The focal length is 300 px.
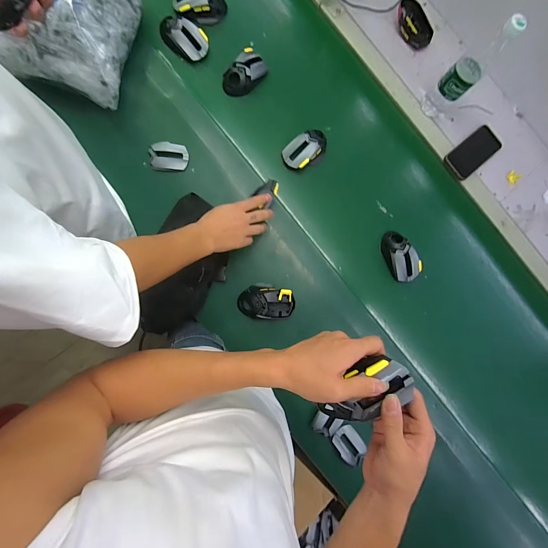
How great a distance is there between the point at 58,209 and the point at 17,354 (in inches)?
45.00

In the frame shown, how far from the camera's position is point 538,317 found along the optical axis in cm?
81.8

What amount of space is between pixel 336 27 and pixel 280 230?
525 mm

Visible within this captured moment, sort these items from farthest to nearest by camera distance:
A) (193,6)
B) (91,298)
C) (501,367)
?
(501,367)
(193,6)
(91,298)

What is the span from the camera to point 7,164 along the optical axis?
29.5 centimetres

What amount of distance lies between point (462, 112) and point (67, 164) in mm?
866

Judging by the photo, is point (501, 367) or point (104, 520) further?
point (501, 367)

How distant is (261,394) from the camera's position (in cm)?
50.0

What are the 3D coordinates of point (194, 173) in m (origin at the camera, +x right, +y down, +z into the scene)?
(-0.172, -0.218, 0.643)

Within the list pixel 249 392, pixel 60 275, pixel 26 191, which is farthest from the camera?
pixel 249 392

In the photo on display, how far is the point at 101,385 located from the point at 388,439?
1.009ft

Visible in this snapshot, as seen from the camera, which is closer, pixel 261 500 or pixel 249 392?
pixel 261 500

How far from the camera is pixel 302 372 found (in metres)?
0.305

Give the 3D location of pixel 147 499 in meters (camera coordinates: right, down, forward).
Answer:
(-0.084, 0.150, 0.197)

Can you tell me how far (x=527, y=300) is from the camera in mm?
812

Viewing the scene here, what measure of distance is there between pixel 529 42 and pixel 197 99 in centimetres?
92.7

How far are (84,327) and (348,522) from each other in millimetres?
359

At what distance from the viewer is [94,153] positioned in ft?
1.939

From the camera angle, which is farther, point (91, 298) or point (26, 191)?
point (26, 191)

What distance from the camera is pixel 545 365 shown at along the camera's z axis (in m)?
0.902

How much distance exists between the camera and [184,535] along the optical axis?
19.0cm

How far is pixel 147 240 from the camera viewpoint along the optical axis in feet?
1.273

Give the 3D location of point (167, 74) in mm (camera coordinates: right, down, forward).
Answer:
(-236, -442, 656)
